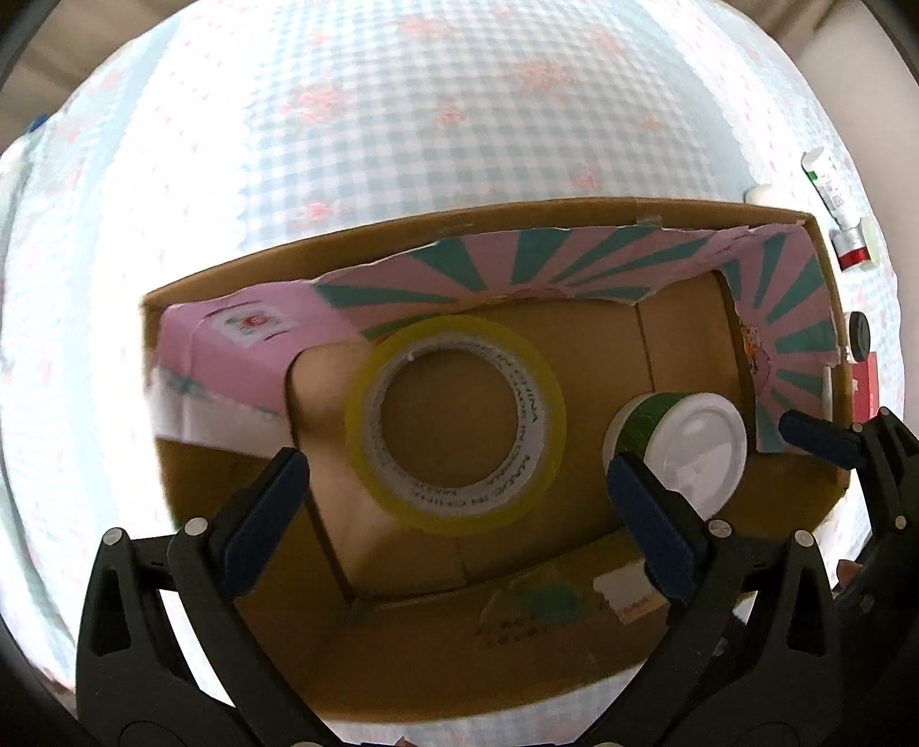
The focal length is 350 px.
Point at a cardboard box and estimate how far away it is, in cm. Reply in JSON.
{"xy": [384, 621], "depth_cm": 14.8}
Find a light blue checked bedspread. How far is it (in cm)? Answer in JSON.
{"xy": [250, 125], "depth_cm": 19.9}
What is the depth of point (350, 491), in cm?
17.6
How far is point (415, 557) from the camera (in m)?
0.175
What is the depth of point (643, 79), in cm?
22.2
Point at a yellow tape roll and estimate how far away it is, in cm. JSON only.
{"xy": [486, 504], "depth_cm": 15.2}
